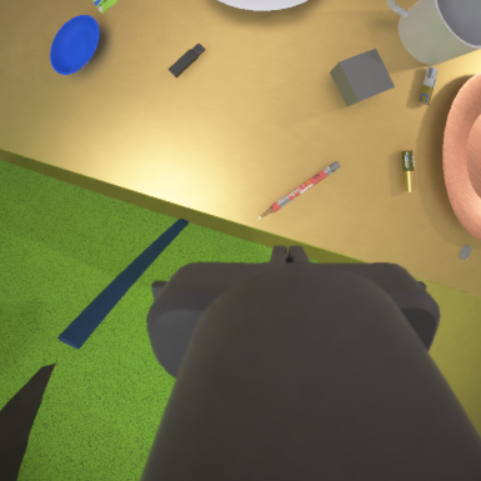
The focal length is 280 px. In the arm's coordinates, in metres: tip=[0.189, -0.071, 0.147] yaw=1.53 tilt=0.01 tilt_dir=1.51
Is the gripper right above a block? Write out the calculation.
Block: pixel (361, 76)
Spot straight below the gripper: (277, 199)
Offset right in the picture ≈ 0.082 m
Offset up in the picture ≈ 0.138 m
Picture right, in the arm's axes = (cos(yaw), sin(yaw)) = (cos(1.53), sin(1.53)) = (0.041, 0.999)
Picture up, in the arm's axes = (-sin(yaw), cos(yaw)) = (-0.999, 0.041)
Move = offset right × picture right + offset up × picture up = 0.082 × (0.041, 0.999) + 0.138 × (-0.999, 0.041) = (-0.135, 0.088) m
New position = tip + move = (0.189, -0.071) + (-0.135, 0.088) = (0.054, 0.017) m
Length of the move = √((-0.135)² + 0.088²) = 0.161 m
Lined up (within 0.02 m)? 0.161 ≥ 0.02, so no
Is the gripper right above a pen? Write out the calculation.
Pen: pixel (301, 189)
Spot straight below the gripper: (277, 199)
Offset right in the picture ≈ 0.026 m
Offset up in the picture ≈ 0.014 m
Picture right, in the arm's axes = (cos(yaw), sin(yaw)) = (cos(1.53), sin(1.53)) = (0.041, 0.999)
Picture up, in the arm's axes = (-sin(yaw), cos(yaw)) = (-0.999, 0.041)
Move = offset right × picture right + offset up × picture up = 0.026 × (0.041, 0.999) + 0.014 × (-0.999, 0.041) = (-0.013, 0.027) m
New position = tip + move = (0.189, -0.071) + (-0.013, 0.027) = (0.176, -0.044) m
Length of the move = √((-0.013)² + 0.027²) = 0.030 m
Lined up (within 0.02 m)? 0.030 ≥ 0.02, so no
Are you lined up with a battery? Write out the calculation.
Battery: pixel (409, 170)
Spot straight below the gripper: (277, 199)
Offset right in the picture ≈ 0.158 m
Offset up in the picture ≈ 0.042 m
Picture right, in the arm's axes = (cos(yaw), sin(yaw)) = (cos(1.53), sin(1.53)) = (0.041, 0.999)
Picture up, in the arm's axes = (-sin(yaw), cos(yaw)) = (-0.999, 0.041)
Move = offset right × picture right + offset up × picture up = 0.158 × (0.041, 0.999) + 0.042 × (-0.999, 0.041) = (-0.035, 0.160) m
New position = tip + move = (0.189, -0.071) + (-0.035, 0.160) = (0.154, 0.089) m
Length of the move = √((-0.035)² + 0.160²) = 0.164 m
Lined up (within 0.02 m)? 0.164 ≥ 0.02, so no
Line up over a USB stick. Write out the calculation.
USB stick: pixel (186, 60)
Spot straight below the gripper: (277, 199)
Offset right in the picture ≈ -0.105 m
Offset up in the picture ≈ 0.166 m
Picture right, in the arm's axes = (cos(yaw), sin(yaw)) = (cos(1.53), sin(1.53)) = (0.041, 0.999)
Picture up, in the arm's axes = (-sin(yaw), cos(yaw)) = (-0.999, 0.041)
Move = offset right × picture right + offset up × picture up = -0.105 × (0.041, 0.999) + 0.166 × (-0.999, 0.041) = (-0.170, -0.098) m
New position = tip + move = (0.189, -0.071) + (-0.170, -0.098) = (0.019, -0.169) m
Length of the move = √((-0.170)² + (-0.098)²) = 0.196 m
Lined up before the move (within 0.02 m)? 0.196 ≥ 0.02, so no
